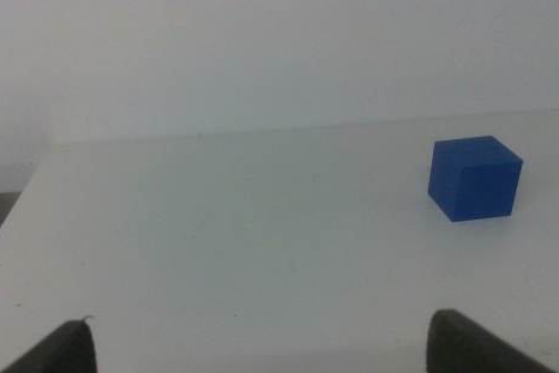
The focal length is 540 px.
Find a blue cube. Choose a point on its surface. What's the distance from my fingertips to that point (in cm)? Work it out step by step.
Where the fingertips would meet: at (261, 357), depth ≈ 11.9 cm
Blue cube: at (475, 178), depth ≈ 41.6 cm
Ahead = object depth - fingertip depth = 41.6 - 11.9 = 29.7 cm
Right of the fingertips ≈ 17.3 cm
Down from the fingertips ≈ -6.0 cm
Distance = √(ahead² + right² + down²) = √(29.7² + 17.3² + (-6.0)²) = 34.9 cm
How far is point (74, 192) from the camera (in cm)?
51.7
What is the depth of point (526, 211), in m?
0.446
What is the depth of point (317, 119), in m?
0.608
